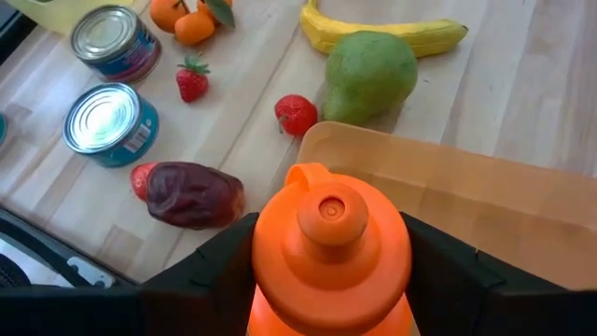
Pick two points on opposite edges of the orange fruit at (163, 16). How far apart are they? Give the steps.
Real size ≈ 3.9 cm
Endpoints: (150, 16), (183, 16)
Apparent size = 183 - 150 = 33 px
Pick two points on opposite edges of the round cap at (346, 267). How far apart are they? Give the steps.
Real size ≈ 4.4 cm
Endpoints: (262, 211), (397, 301)
Apparent size = √((397 - 262)² + (301 - 211)²) = 162 px
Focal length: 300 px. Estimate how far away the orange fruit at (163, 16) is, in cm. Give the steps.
Distance = focal length × real size / apparent size = 300 × 3.9 / 33 = 35.5 cm
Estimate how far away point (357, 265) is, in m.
0.077
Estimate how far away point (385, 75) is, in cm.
24.3
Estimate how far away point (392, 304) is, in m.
0.077
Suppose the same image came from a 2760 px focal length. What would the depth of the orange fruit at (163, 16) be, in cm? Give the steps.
Distance = focal length × real size / apparent size = 2760 × 3.9 / 33 = 326.2 cm
